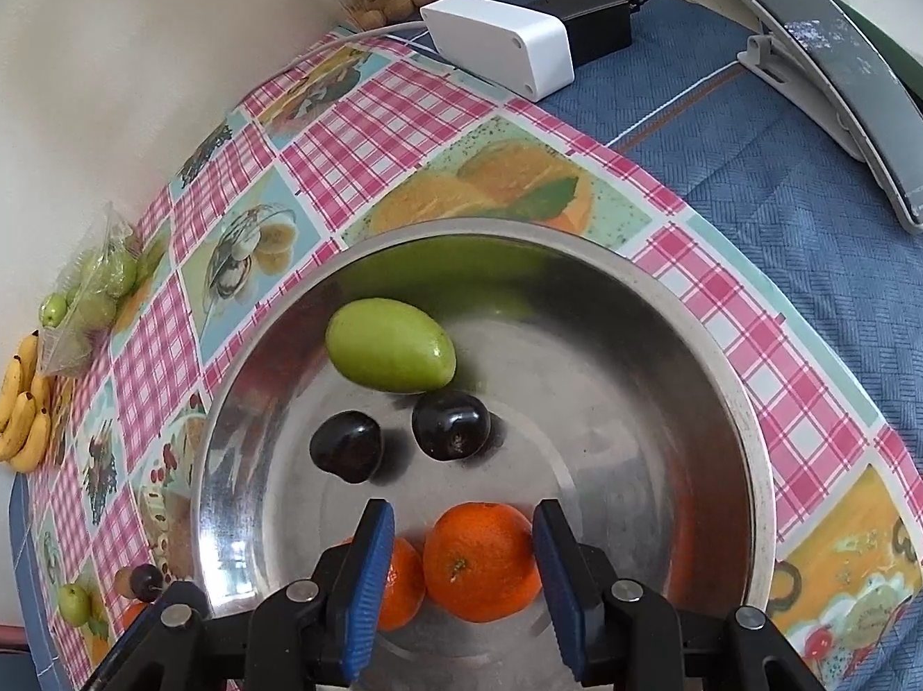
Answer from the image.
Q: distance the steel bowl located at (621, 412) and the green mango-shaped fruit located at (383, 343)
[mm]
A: About 88 mm, straight-line.
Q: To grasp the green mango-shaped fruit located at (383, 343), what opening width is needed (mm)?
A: I'd put it at 33 mm.
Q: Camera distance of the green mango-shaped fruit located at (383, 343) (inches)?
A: Estimated at 6 in.
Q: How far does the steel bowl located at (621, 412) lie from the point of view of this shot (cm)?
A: I'd estimate 14 cm.
